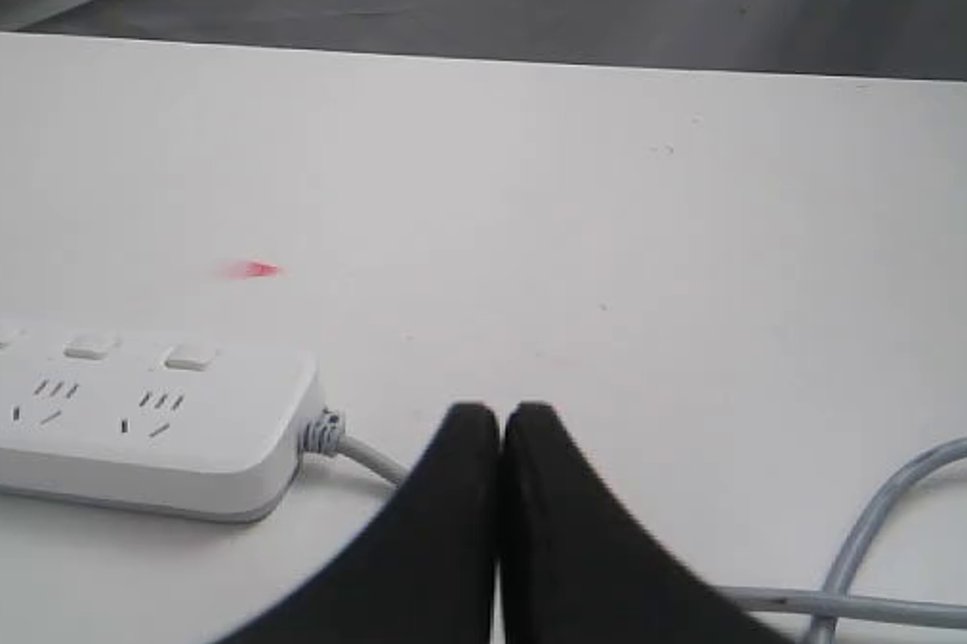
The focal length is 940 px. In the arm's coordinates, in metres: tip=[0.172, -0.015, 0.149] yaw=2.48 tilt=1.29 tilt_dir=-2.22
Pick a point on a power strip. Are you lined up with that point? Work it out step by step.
Power strip: pixel (81, 416)
Where the gripper would land if it went straight down: below the image
Offset right in the image ≈ -0.151 m
Offset up in the image ≈ 0.165 m
Image right, in the arm's axes = (cos(yaw), sin(yaw)) = (cos(2.48), sin(2.48)) = (-0.789, 0.614)
Image up, in the arm's axes = (-sin(yaw), cos(yaw)) = (-0.614, -0.789)
Move = offset right * image right + offset up * image up = -0.151 * (-0.789, 0.614) + 0.165 * (-0.614, -0.789) = (0.018, -0.223) m
Target = tip + move = (0.172, -0.015) + (0.018, -0.223) = (0.190, -0.238) m
Distance to move = sqrt(0.018^2 + (-0.223)^2) = 0.224 m
Lined up (within 0.02 m)? 0.224 >= 0.02, so no
